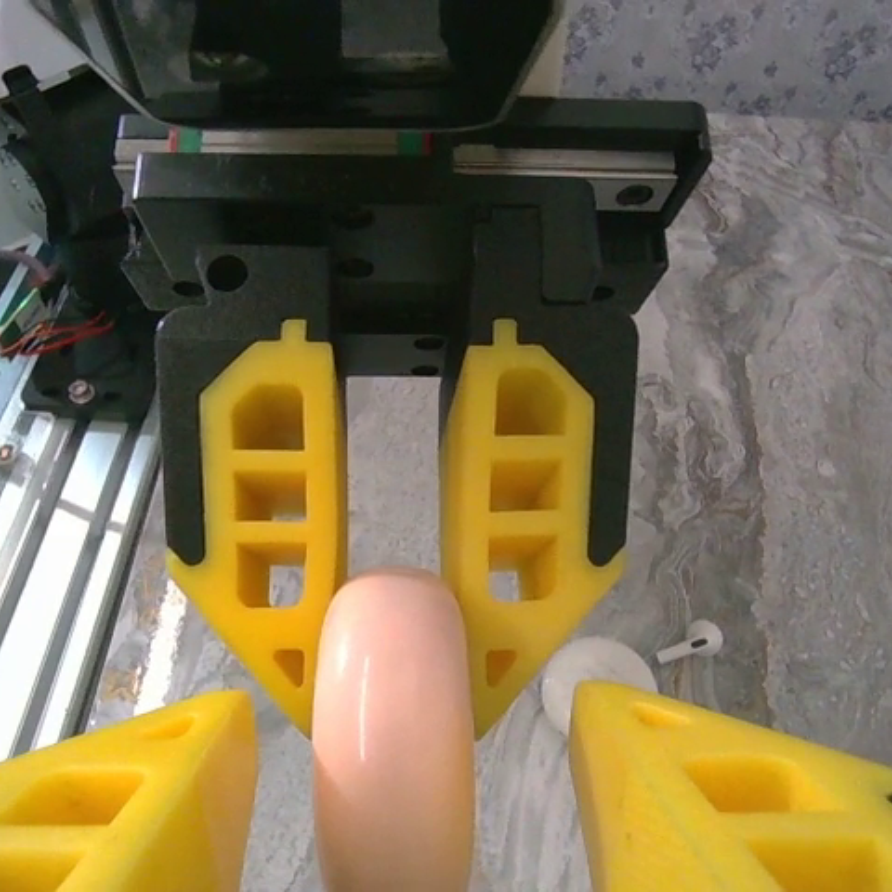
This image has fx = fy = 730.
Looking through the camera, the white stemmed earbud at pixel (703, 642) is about 32.9 centimetres away.
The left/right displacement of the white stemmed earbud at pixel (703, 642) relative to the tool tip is 13.5 centimetres to the right.
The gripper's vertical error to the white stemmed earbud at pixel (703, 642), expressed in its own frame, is 14.9 centimetres down.
